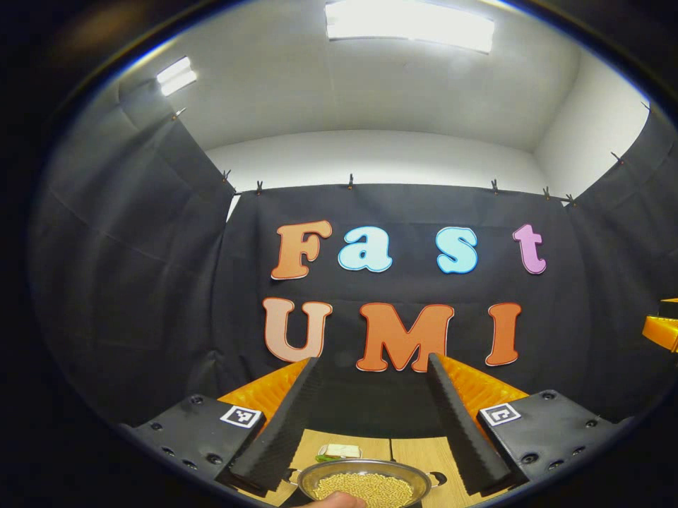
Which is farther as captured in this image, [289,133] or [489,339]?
[289,133]

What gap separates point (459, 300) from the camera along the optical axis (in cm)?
60.2

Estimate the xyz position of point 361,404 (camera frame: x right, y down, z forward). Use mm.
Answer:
(51, 547, 559)

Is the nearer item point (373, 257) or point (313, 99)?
point (373, 257)

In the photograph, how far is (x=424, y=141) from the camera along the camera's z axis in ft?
5.878

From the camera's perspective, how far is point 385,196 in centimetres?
80.6

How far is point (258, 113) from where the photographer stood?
1.877 meters

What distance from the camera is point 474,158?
5.328ft

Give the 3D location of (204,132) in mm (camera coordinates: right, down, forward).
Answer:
(-1818, -1747, 2074)

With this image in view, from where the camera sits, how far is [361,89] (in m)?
1.527

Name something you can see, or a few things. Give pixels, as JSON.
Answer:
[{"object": "counter", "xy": [411, 451]}]

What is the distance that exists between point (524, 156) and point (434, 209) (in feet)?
6.906

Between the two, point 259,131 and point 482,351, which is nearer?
point 482,351

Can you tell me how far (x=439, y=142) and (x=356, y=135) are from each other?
0.831 metres

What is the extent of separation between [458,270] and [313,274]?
1.552 feet

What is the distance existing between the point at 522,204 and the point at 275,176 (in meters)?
1.859

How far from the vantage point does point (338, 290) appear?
2.295ft

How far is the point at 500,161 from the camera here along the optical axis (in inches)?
61.95
